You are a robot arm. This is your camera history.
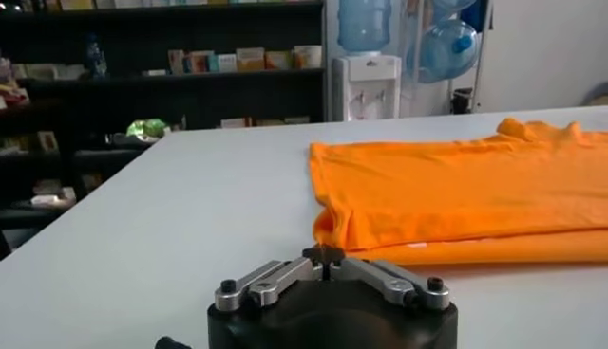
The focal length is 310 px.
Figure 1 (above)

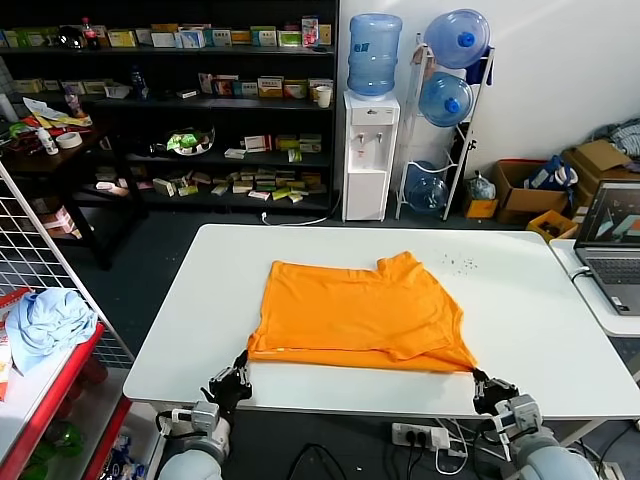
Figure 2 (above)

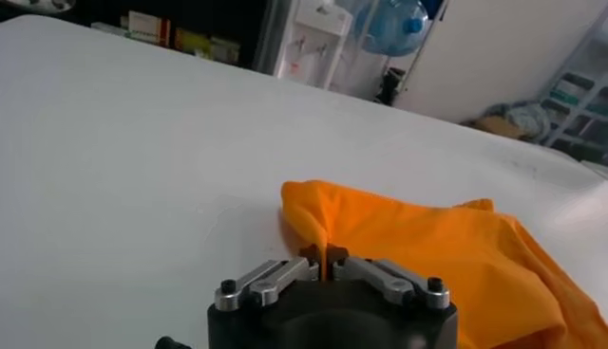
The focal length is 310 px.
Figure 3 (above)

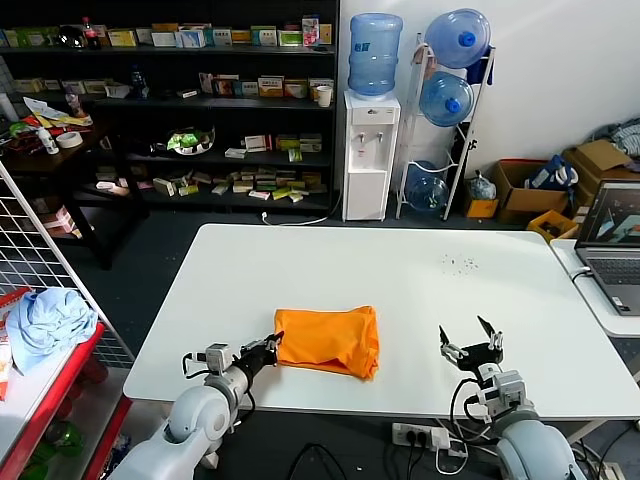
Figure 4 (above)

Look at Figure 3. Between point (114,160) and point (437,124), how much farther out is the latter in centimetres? 40.4
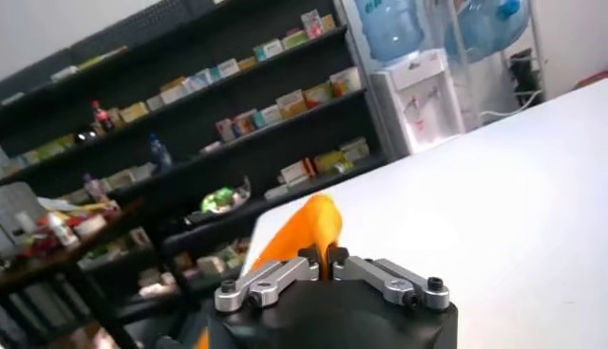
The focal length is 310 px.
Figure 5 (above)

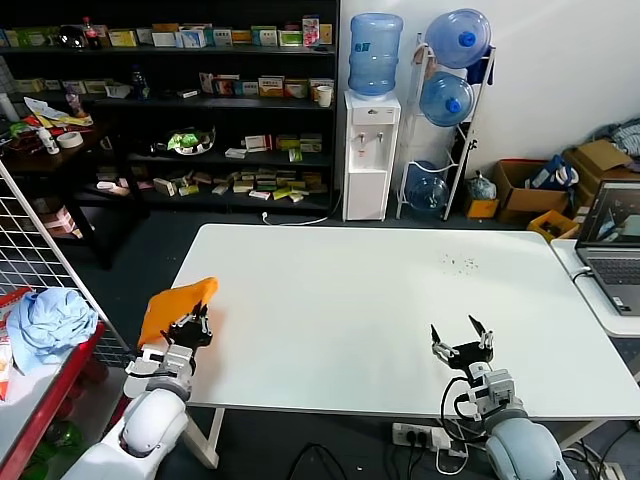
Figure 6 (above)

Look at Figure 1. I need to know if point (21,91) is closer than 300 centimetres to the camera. Yes.
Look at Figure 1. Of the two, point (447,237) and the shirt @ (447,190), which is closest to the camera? point (447,237)
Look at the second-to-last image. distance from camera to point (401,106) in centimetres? 148.6
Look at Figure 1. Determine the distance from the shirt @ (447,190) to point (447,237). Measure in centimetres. 10.0
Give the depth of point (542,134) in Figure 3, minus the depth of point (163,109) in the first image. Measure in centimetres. 40.0
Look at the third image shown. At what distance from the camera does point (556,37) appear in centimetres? 209.0
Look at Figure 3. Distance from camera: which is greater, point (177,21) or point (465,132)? point (177,21)
